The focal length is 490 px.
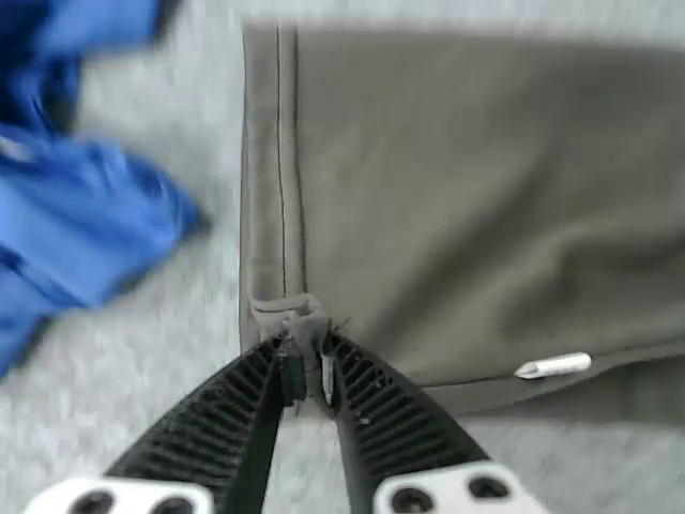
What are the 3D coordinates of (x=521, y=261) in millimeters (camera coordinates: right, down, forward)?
(74, 4, 189)

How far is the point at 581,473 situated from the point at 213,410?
0.19 metres

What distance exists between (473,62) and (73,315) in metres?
0.19

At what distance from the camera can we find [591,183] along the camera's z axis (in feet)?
0.64

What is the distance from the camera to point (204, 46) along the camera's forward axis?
18.8cm

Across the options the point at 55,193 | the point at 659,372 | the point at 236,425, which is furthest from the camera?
the point at 659,372

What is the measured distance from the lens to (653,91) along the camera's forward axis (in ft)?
0.65

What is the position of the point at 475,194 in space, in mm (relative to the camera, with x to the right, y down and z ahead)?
(56, -22, 188)

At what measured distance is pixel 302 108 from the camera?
0.19 m

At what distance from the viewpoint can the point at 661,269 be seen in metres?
0.20

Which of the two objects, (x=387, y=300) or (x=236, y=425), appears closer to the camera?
(x=236, y=425)

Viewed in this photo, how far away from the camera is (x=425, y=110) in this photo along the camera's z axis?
193 mm

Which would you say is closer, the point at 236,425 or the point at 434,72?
the point at 236,425

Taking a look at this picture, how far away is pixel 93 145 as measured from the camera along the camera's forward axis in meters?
0.18

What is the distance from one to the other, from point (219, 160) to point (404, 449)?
141 mm

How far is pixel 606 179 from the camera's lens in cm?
19.4

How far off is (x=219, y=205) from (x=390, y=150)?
0.231 feet

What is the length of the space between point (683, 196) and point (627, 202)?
0.02 metres

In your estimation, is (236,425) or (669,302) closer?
(236,425)

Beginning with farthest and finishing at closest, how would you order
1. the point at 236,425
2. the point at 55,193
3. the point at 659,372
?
the point at 659,372 → the point at 55,193 → the point at 236,425

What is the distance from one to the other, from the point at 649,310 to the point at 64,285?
21.8 cm

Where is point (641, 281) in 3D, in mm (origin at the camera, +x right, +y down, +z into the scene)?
(123, 11, 194)

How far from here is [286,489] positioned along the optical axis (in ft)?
0.69
